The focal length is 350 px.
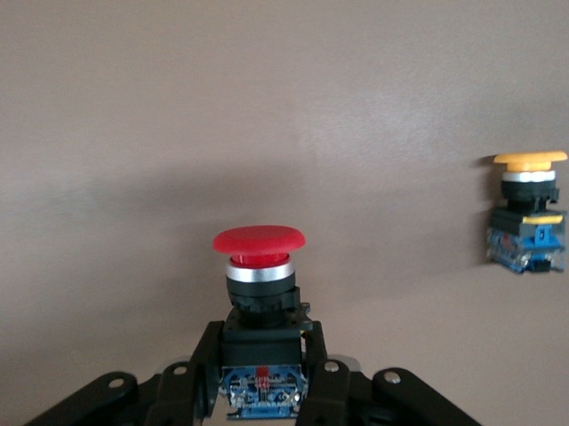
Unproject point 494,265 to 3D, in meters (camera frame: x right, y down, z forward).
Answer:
(0.154, 0.038, 0.252)

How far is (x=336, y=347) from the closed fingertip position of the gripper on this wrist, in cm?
11.9

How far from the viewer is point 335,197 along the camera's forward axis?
0.245 metres

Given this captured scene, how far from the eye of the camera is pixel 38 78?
23.6 cm

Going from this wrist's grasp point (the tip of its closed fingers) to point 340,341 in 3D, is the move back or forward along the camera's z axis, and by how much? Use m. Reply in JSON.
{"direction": "forward", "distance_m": 0.099}

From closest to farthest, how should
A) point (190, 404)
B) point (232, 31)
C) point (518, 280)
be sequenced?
1. point (190, 404)
2. point (232, 31)
3. point (518, 280)

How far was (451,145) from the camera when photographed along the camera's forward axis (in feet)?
0.782

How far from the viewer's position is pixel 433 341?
26.1 centimetres

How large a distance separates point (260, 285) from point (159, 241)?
0.146 m

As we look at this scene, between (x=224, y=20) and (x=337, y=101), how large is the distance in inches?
3.65

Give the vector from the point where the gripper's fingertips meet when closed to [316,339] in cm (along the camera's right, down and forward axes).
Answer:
(2.3, -0.9, -2.4)

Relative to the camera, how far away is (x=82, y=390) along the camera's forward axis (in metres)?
0.105

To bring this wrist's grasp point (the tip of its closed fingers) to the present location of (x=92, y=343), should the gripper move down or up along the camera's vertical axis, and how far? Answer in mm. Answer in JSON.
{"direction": "down", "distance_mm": 41}

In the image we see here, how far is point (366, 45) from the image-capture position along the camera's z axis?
0.229 meters

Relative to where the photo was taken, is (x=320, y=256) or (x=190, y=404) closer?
(x=190, y=404)

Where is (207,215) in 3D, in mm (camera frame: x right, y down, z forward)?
(-57, 1, 249)

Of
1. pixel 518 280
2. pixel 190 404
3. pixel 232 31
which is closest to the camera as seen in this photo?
pixel 190 404

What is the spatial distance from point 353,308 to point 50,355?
240 mm

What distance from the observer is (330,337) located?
0.262 m

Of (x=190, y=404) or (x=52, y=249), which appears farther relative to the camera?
(x=52, y=249)

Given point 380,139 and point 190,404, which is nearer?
point 190,404

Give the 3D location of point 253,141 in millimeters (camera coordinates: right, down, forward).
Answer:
(-23, -51, 241)

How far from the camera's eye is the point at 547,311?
25.7cm

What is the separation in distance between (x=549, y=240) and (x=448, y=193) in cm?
6.6

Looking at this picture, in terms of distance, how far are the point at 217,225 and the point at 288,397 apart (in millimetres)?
139

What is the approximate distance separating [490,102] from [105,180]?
0.904 feet

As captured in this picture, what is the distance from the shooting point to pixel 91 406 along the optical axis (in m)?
0.097
